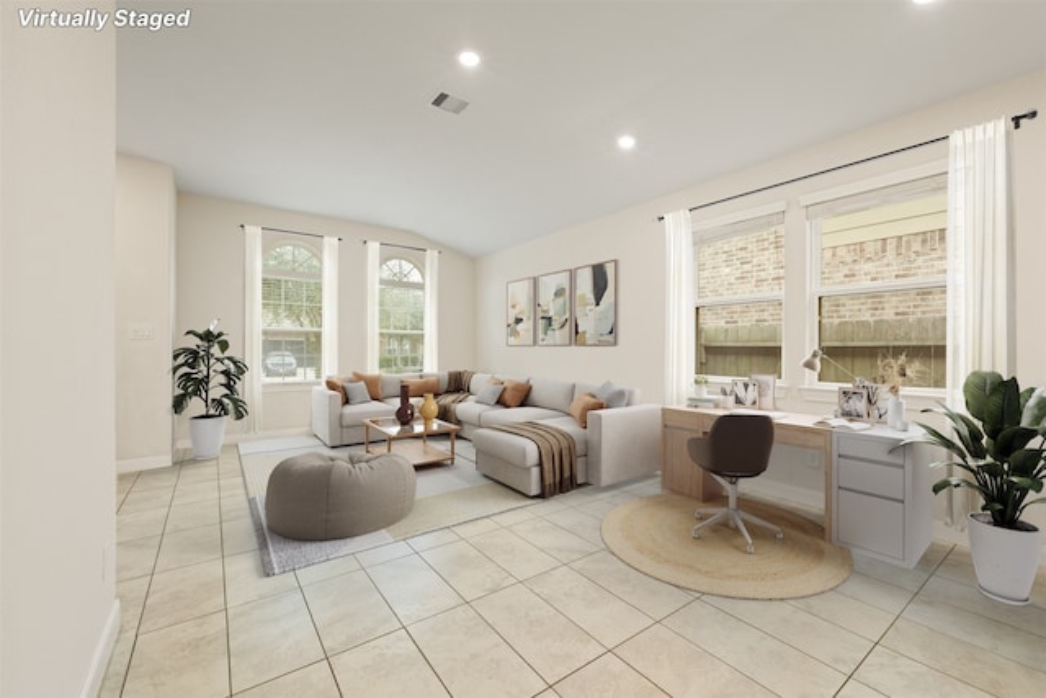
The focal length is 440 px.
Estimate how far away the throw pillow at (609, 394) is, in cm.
435.5
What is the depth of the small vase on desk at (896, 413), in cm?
273.8
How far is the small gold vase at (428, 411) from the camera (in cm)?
450.0
